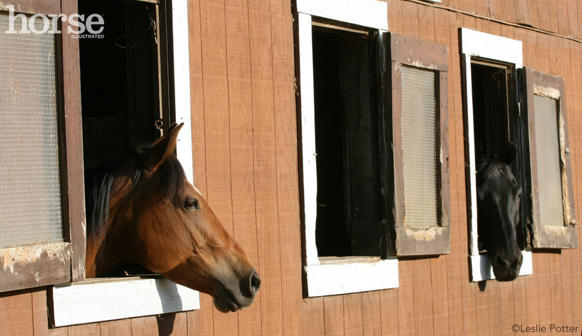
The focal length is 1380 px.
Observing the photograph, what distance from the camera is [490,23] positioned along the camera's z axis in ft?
38.3

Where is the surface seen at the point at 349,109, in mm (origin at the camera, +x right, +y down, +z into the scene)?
(428, -430, 10062)

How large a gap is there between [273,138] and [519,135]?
420 centimetres

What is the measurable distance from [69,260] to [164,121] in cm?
151

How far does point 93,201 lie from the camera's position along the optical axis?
21.2ft

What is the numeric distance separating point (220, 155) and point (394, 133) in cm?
213

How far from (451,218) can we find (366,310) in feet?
5.55

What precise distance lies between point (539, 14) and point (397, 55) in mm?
3637

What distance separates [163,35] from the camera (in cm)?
728

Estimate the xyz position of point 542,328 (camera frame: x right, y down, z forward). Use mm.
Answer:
(2201, 1408, 12055)

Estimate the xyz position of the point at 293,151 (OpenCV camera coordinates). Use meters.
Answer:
(0.02, -0.10, 8.42)

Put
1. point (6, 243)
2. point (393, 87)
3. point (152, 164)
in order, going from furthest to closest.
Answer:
point (393, 87), point (152, 164), point (6, 243)

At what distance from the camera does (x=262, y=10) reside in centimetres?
827

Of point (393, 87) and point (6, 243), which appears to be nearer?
point (6, 243)

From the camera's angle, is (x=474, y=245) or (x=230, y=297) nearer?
(x=230, y=297)

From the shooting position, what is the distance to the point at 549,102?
12.4 m

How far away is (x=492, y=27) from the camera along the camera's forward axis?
11.7m

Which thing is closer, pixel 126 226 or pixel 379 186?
pixel 126 226

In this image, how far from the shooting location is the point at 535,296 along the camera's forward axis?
39.4ft

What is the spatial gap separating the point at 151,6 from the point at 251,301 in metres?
1.80

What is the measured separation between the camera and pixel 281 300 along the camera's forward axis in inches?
319

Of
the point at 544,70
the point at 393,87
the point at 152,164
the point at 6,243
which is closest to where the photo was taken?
the point at 6,243

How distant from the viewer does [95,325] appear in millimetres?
6348
